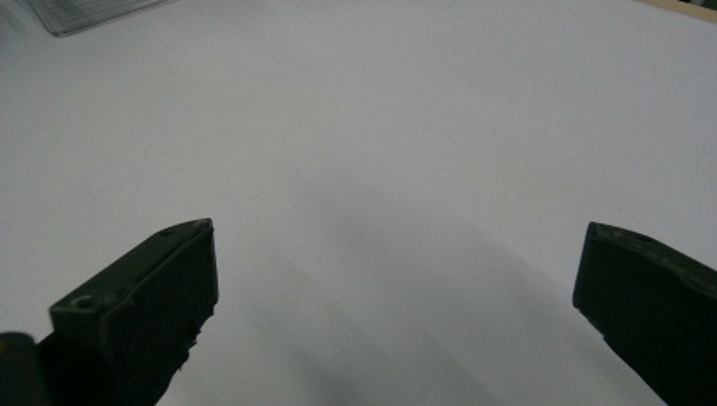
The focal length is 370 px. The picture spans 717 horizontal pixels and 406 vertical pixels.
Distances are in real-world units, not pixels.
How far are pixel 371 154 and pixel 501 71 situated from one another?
11.5cm

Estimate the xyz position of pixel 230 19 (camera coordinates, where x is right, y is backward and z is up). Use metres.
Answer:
(-0.098, -0.282, 0.142)

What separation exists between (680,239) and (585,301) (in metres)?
0.110

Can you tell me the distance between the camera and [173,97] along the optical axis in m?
0.222

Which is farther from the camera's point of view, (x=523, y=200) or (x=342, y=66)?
(x=342, y=66)

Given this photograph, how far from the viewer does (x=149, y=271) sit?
6.6cm

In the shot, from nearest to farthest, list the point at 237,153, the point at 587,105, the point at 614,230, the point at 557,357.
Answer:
the point at 614,230
the point at 557,357
the point at 237,153
the point at 587,105

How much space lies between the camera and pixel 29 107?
0.217 meters

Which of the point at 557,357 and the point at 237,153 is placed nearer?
the point at 557,357

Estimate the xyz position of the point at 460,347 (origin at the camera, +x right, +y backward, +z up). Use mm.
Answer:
(36, -130, -51)

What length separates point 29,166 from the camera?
18.7cm

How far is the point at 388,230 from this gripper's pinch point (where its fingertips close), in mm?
49

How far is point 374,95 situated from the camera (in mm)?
222

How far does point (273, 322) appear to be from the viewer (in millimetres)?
136

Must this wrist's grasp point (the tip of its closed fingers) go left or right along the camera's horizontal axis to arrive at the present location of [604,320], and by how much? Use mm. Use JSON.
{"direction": "right", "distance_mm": 47}

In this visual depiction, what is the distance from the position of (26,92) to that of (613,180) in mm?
338

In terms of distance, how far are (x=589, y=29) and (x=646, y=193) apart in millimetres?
162

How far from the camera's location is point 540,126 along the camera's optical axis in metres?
0.203

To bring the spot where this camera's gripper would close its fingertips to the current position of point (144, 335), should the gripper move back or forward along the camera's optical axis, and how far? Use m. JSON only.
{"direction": "back", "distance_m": 0.050}

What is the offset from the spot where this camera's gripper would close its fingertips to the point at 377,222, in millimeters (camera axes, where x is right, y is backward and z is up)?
(0, -51, -2)

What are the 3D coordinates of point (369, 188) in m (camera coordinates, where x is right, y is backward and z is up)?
(0.005, -0.176, 0.007)

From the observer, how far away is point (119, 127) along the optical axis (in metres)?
0.205

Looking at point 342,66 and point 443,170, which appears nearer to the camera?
point 443,170

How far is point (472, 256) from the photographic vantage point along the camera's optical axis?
0.502 ft

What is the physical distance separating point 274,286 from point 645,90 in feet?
0.803

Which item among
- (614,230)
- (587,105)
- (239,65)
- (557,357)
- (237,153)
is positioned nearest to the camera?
(614,230)

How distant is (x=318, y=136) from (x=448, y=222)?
84mm
